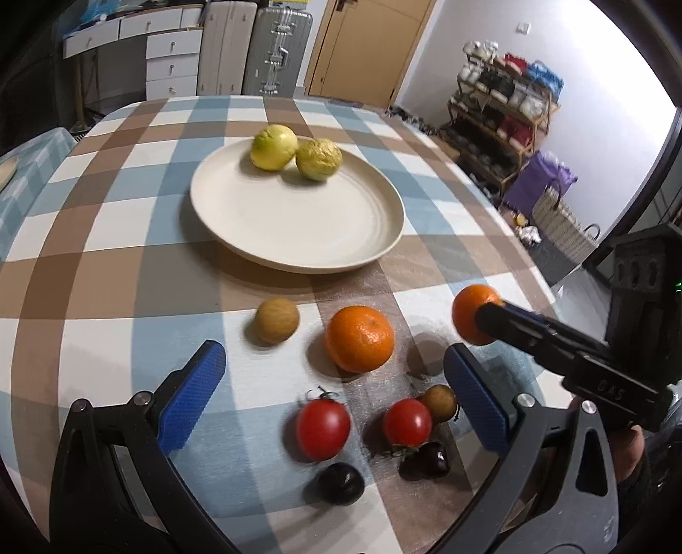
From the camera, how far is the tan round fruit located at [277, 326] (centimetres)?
16 cm

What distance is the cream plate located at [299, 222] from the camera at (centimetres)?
26 cm

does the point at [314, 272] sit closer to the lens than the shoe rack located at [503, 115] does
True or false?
true

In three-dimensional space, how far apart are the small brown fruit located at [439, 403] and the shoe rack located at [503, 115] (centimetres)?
198 cm

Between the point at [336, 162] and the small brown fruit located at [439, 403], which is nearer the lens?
the small brown fruit located at [439, 403]

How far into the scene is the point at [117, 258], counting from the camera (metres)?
0.18 m

